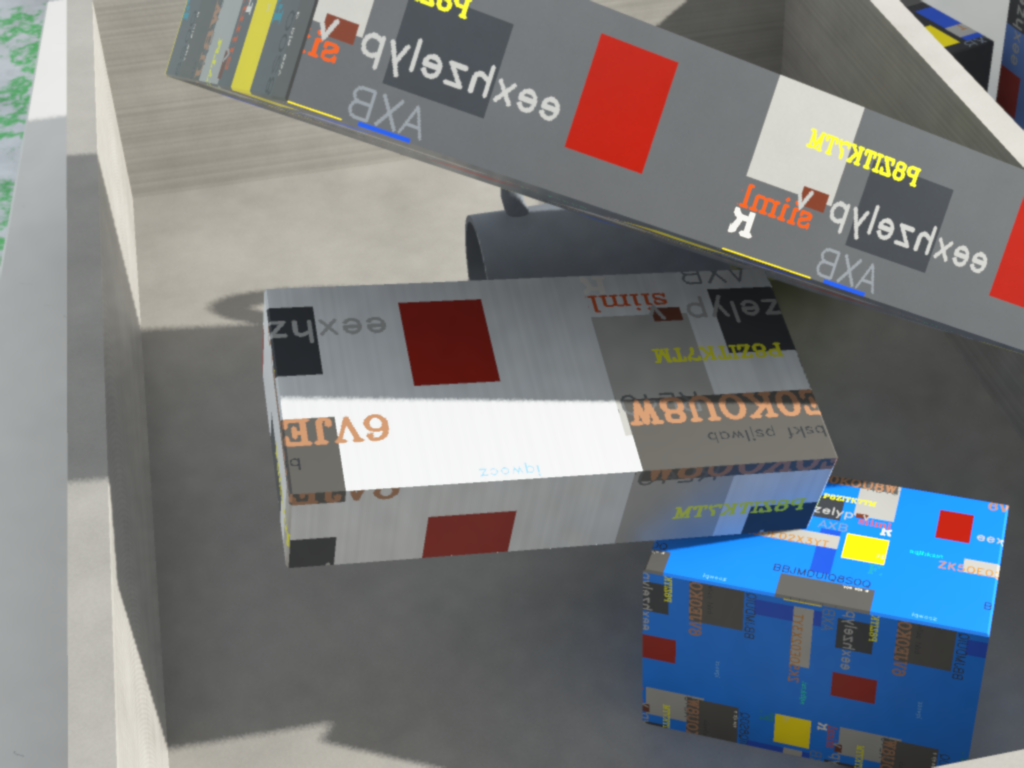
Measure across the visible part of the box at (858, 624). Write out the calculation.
Physical span ≈ 11.4 cm
Opposite edges: (643, 588), (987, 646)
Span in the image = √((987 - 643)² + (646 - 588)²) = 349 px
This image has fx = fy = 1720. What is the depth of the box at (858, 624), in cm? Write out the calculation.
Depth = focal length · physical span / span in the image = 1720 · 11.4 / 349 = 56.2 cm
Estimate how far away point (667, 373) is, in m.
0.581
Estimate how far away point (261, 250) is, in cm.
90.1
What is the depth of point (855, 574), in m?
0.576
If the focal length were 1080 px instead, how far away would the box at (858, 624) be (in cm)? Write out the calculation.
Depth = focal length · physical span / span in the image = 1080 · 11.4 / 349 = 35.3 cm
